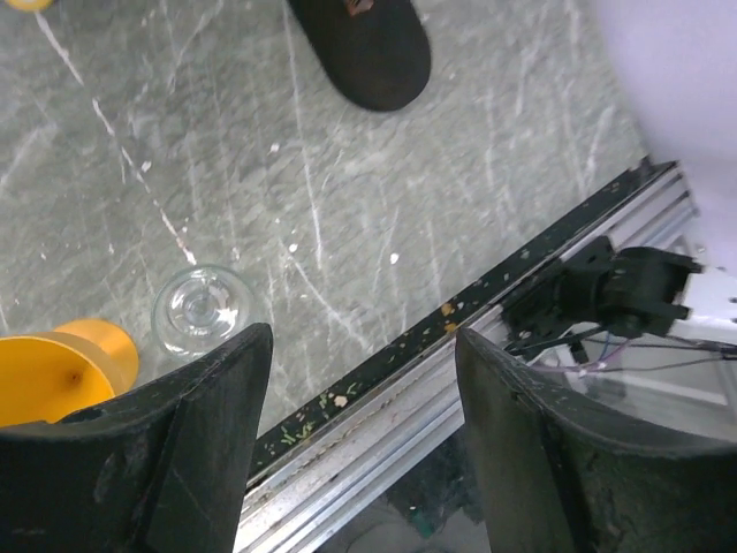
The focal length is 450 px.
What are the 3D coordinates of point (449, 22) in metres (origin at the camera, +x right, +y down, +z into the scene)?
(0.092, -0.286, 0.498)

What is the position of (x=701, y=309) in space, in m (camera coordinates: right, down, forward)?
(0.301, 0.027, 0.401)

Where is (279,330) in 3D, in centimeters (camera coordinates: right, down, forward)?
(-8.2, 4.7, 41.9)

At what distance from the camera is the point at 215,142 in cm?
39.7

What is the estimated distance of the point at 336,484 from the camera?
1.440 ft

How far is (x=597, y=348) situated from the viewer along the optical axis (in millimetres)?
581

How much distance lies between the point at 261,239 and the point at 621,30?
0.557 meters

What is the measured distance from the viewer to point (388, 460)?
461 millimetres

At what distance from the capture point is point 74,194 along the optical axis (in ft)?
1.161

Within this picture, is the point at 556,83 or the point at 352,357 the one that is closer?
the point at 352,357

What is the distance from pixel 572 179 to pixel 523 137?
92 millimetres

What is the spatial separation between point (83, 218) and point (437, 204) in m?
0.331

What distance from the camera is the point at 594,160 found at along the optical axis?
1.934ft

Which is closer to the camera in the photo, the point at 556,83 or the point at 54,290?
the point at 54,290

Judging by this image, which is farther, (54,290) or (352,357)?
(352,357)

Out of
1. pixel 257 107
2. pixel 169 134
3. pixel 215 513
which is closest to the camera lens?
pixel 215 513

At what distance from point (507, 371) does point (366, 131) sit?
1.272ft

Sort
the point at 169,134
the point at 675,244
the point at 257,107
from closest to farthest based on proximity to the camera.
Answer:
the point at 169,134, the point at 257,107, the point at 675,244

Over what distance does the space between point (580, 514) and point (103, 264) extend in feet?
1.264

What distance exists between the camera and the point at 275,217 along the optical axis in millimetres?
418

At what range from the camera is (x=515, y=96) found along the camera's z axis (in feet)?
1.755

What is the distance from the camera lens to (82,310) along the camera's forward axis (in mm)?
355

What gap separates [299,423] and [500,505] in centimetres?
36.0
